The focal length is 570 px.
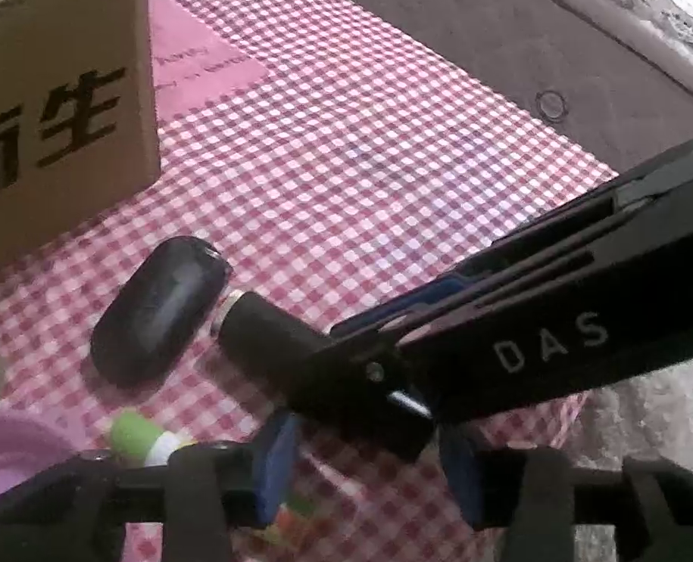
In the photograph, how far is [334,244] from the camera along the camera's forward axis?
0.22 metres

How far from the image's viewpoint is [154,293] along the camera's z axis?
17.5 cm

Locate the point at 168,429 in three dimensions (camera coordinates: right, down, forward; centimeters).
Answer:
(-5.7, 4.7, 16.9)

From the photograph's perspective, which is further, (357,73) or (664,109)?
(664,109)

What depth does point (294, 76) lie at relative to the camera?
11.43 inches

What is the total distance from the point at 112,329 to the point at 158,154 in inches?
3.41

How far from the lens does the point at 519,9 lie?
51.9 centimetres

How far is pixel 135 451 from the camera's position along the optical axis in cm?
14.9

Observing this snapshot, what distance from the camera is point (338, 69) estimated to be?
0.30 meters

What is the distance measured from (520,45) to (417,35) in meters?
0.14

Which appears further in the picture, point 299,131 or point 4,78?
point 299,131

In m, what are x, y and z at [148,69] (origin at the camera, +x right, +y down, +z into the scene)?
(-0.073, -0.078, 0.189)

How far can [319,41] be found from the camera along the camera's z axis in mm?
316

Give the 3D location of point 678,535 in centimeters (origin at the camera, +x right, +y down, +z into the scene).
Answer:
(4.6, 3.5, 6.3)

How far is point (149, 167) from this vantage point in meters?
0.22

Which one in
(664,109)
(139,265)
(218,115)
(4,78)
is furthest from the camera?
(664,109)

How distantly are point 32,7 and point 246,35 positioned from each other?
188 millimetres

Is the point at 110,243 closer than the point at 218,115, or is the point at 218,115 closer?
the point at 110,243

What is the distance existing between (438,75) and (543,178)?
0.10 m

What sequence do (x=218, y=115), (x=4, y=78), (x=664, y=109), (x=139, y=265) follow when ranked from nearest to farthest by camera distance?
(x=4, y=78) → (x=139, y=265) → (x=218, y=115) → (x=664, y=109)

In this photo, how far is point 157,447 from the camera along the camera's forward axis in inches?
5.86

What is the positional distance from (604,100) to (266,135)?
0.40 metres

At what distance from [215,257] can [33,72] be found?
0.295ft
